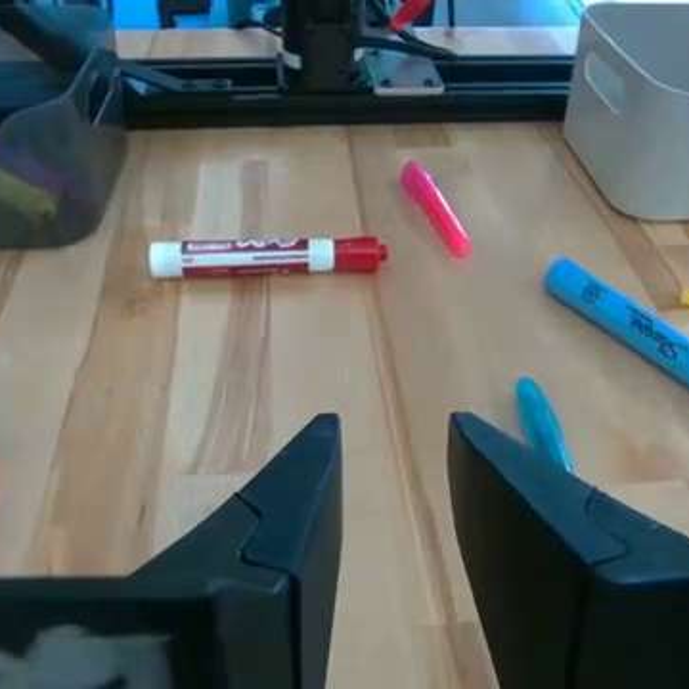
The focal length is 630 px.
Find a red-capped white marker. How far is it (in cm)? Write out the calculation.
Location: (268, 253)
Opposite edges: (148, 260), (387, 253)
Span in the image = √((387 − 148)² + (260 − 253)²) = 239 px
Physical span ≈ 12.2 cm
Distance = focal length × physical span / span in the image = 630 × 12.2 / 239 = 32.2 cm
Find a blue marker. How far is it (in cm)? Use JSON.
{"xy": [661, 345], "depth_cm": 28.3}
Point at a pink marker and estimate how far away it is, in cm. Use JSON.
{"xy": [437, 205], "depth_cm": 36.2}
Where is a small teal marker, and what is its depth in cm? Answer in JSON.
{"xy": [542, 422], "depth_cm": 25.5}
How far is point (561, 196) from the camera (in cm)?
39.1
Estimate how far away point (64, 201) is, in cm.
32.2
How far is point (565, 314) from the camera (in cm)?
31.4
